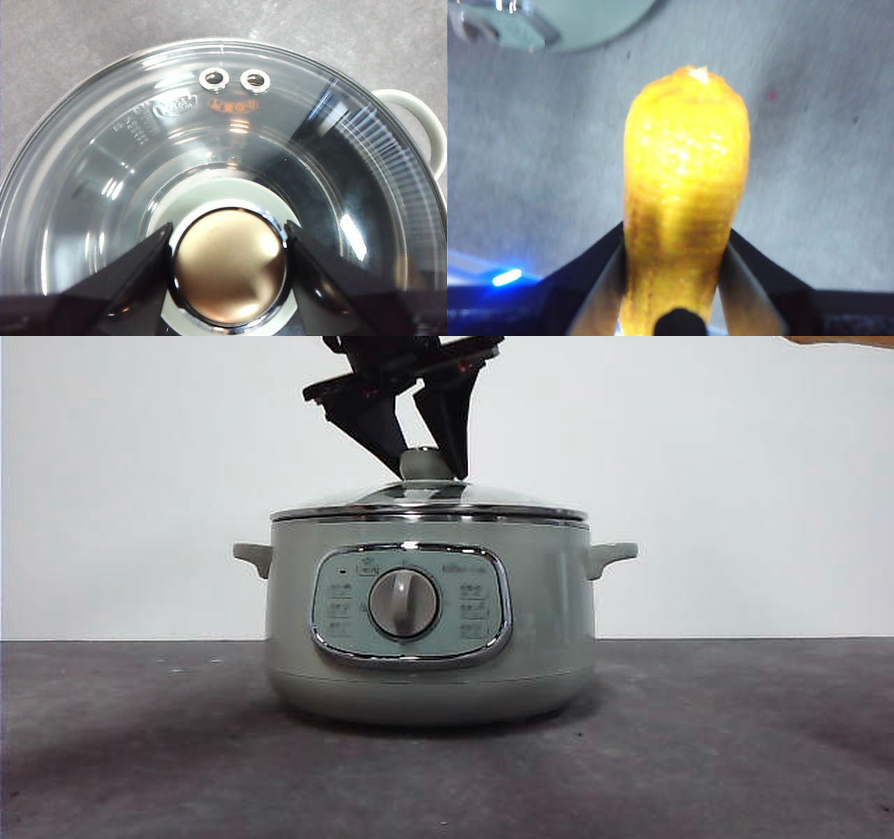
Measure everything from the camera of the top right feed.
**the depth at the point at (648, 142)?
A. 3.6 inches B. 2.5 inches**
A

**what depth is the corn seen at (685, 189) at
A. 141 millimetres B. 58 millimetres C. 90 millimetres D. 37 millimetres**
C

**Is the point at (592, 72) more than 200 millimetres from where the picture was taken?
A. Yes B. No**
A

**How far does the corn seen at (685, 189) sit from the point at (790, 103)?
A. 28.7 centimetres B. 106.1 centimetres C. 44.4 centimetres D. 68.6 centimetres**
A

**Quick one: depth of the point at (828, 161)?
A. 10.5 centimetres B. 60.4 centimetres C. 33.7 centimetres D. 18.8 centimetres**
C

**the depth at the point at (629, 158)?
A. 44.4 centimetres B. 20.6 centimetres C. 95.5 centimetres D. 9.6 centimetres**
D

